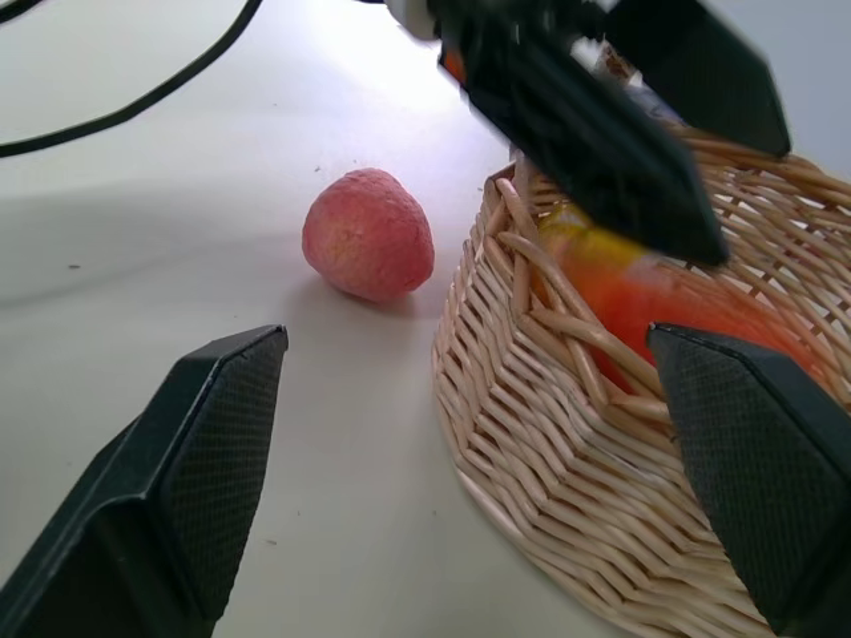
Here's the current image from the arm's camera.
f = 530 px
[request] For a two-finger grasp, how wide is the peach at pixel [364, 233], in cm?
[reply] 6.1cm
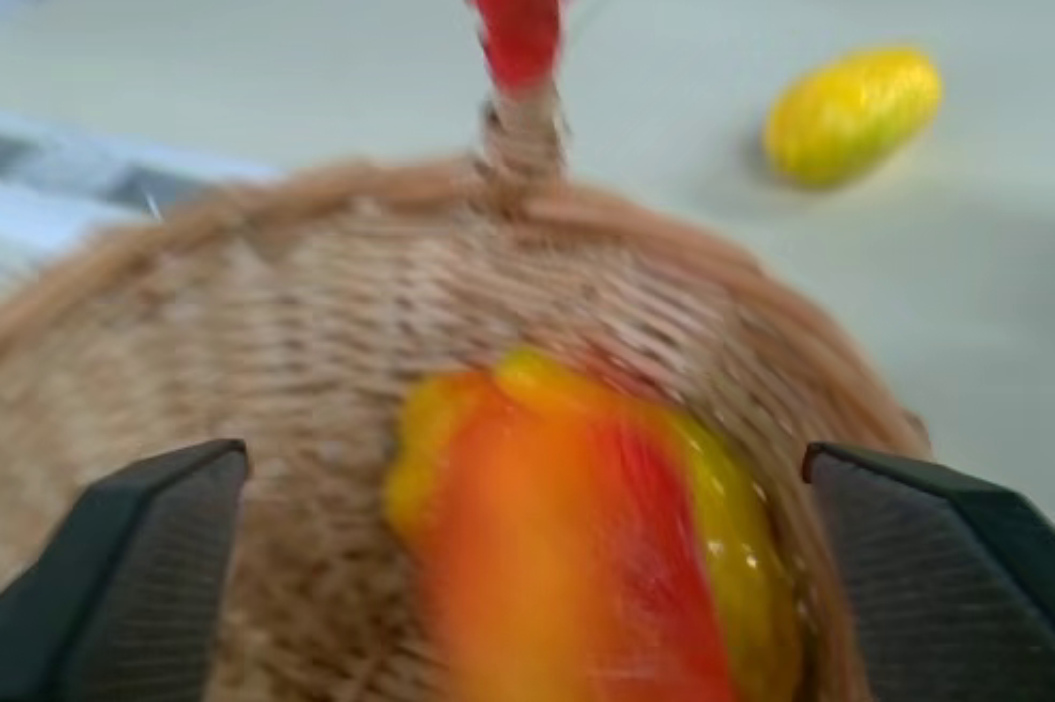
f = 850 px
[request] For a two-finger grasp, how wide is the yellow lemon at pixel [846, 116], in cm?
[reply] 4.4cm
